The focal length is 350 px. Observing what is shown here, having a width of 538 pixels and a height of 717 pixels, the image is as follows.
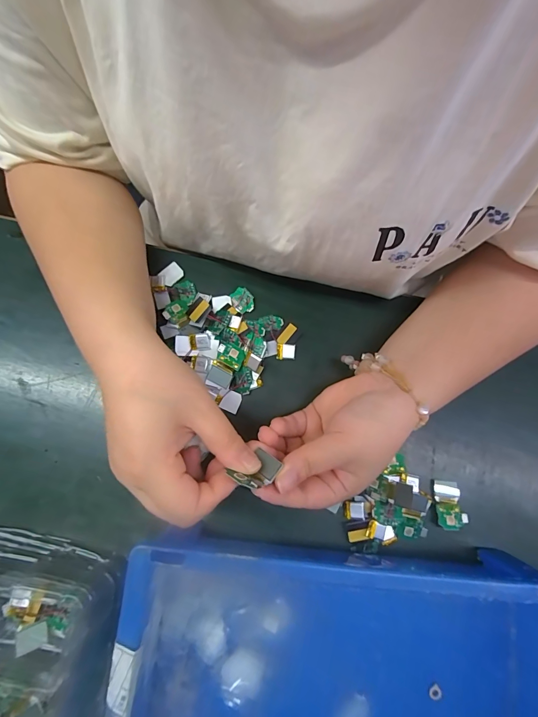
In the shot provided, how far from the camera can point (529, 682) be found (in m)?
0.259

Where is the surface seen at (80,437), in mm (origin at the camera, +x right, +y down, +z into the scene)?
(-165, 70, 307)

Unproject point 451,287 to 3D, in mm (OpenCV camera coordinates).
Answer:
(158, -62, 303)

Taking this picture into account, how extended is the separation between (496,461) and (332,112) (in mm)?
308

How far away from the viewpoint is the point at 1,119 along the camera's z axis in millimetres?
245

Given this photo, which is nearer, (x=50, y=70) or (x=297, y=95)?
(x=297, y=95)

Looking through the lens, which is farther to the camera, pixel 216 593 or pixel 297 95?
pixel 216 593

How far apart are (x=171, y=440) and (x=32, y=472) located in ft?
0.612

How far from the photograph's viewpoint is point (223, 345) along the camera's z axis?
309mm

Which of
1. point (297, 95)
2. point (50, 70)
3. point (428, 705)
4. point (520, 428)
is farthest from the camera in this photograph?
point (520, 428)

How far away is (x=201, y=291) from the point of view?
33.9 cm

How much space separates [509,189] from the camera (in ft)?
0.659

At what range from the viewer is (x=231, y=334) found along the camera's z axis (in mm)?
316

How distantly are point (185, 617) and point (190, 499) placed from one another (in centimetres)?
14.2

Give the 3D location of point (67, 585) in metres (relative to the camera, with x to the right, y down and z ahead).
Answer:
(-0.141, 0.159, 0.244)

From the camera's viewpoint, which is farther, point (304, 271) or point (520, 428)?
point (520, 428)

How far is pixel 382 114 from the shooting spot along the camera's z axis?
17.1 centimetres

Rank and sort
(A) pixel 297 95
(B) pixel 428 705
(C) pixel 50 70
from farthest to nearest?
(B) pixel 428 705
(C) pixel 50 70
(A) pixel 297 95

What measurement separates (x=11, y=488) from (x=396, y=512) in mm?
328

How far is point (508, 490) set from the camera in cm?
30.9

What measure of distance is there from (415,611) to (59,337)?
1.260 ft

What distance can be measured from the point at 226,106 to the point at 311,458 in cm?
21.2

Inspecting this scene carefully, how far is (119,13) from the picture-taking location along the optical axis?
175mm
